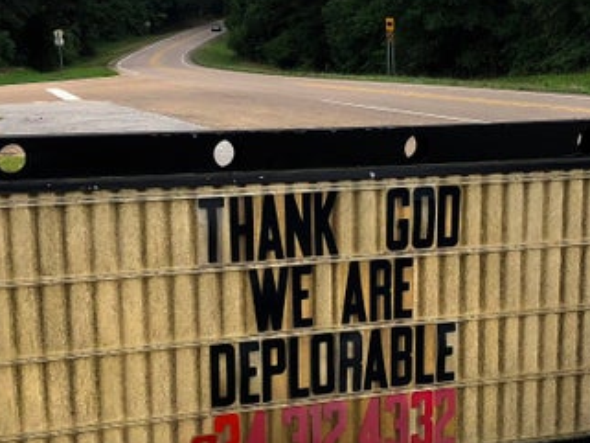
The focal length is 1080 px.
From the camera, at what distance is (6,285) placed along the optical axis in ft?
8.83

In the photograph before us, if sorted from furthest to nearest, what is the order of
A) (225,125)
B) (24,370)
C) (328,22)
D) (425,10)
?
(328,22)
(425,10)
(225,125)
(24,370)

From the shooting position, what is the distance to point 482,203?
309 cm

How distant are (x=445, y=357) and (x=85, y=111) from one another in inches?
793

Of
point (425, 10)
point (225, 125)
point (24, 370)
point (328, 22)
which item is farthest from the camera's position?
point (328, 22)

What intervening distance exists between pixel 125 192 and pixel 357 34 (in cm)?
7099

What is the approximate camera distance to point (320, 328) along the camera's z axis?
2998 mm

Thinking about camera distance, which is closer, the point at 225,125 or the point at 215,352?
the point at 215,352

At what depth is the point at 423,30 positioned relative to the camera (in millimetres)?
65707

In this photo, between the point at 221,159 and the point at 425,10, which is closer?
the point at 221,159

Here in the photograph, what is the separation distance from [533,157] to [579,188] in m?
0.17

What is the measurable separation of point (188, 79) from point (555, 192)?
128 feet

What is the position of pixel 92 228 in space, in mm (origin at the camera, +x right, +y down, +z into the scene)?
(-502, 20, 2741)

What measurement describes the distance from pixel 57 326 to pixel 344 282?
0.77m

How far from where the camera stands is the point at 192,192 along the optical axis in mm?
2808

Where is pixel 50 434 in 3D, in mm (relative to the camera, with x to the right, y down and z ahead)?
(-626, 548, 2807)

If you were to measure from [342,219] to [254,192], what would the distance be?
0.27 metres

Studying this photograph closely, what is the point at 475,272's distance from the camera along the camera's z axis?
312 centimetres

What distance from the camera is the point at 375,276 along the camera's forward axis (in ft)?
9.89

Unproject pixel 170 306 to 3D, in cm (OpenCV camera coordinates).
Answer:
(-32, 22, 284)

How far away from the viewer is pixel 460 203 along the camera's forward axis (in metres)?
3.06

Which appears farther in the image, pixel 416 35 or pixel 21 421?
pixel 416 35

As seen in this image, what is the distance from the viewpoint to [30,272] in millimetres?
2709
